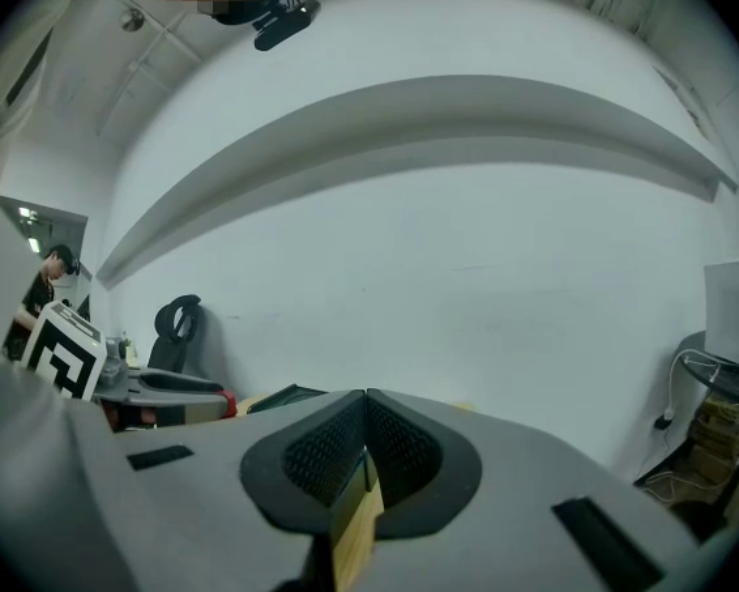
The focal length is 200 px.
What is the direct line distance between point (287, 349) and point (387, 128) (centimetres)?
Approx. 69.7 cm.
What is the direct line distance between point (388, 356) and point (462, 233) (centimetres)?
Approx. 34.3 cm.
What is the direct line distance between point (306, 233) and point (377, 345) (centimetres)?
Approx. 35.9 cm.
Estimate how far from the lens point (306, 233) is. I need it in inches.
Approx. 20.5 in.
